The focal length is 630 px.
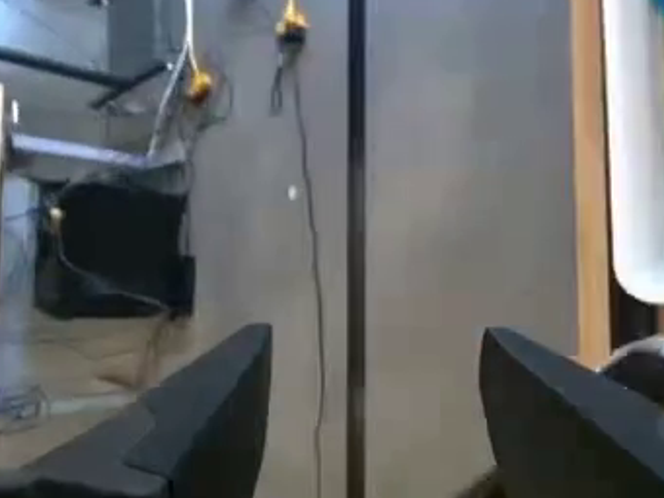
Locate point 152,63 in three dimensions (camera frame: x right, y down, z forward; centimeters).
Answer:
(-70.0, -72.5, 243.6)

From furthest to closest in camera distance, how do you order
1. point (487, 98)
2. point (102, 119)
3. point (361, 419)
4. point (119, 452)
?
point (102, 119), point (361, 419), point (487, 98), point (119, 452)

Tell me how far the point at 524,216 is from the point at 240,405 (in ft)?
4.834

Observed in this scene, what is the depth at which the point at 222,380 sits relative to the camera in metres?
0.080

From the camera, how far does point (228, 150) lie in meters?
2.272

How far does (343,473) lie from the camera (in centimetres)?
180.0

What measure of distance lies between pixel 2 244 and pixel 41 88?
2.345 feet

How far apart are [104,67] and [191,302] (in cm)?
114.2

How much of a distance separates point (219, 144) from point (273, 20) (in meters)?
0.486

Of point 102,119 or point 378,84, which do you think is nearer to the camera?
point 378,84

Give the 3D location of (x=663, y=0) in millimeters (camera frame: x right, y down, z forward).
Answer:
(180, -136, 343)

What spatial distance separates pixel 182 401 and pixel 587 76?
36.3cm

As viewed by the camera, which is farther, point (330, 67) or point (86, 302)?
point (86, 302)

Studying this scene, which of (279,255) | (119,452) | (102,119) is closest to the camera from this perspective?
(119,452)

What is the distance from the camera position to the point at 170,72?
2.463 m

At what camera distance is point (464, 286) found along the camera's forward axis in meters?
1.575

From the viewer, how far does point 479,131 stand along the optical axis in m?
1.572

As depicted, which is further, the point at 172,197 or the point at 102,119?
the point at 102,119

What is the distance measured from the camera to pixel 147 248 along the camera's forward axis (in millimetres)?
2318

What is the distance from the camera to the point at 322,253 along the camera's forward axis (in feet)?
6.299

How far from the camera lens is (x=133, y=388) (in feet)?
8.620

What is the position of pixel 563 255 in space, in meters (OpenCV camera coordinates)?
(0.515, 0.015, 1.410)

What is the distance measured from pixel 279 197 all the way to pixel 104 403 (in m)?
1.171
